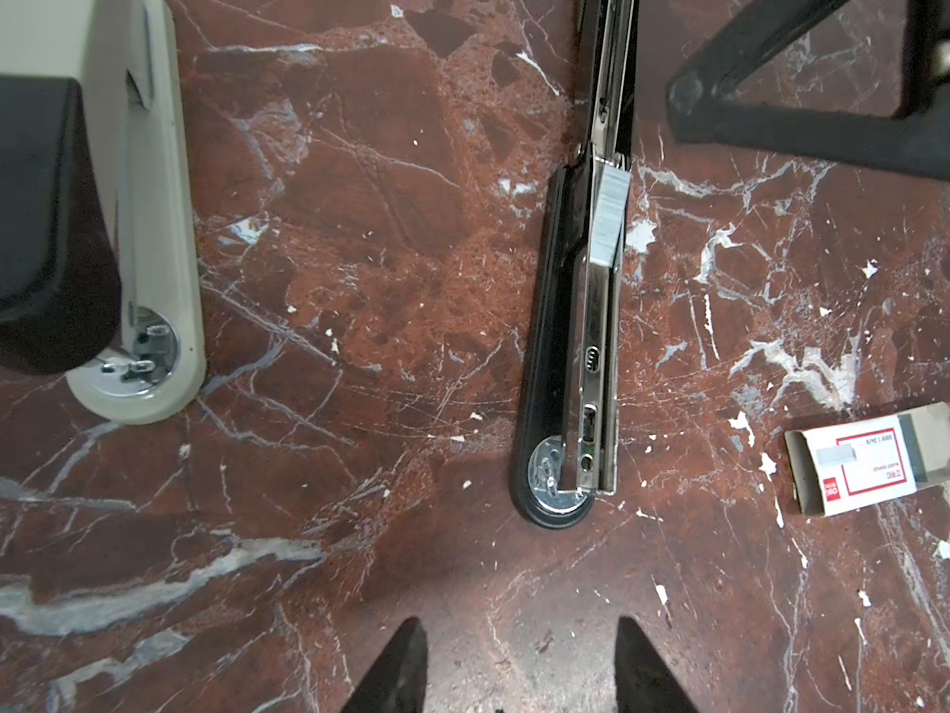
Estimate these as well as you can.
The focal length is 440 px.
**Given the staples at x=610, y=219 and the black stapler at x=546, y=342, which one is closer to the end-effector's fingertips?**
black stapler

**Which is closer to the robot gripper's fingertips: the flat white box at x=880, y=464, or the beige stapler at x=62, y=204?**
beige stapler

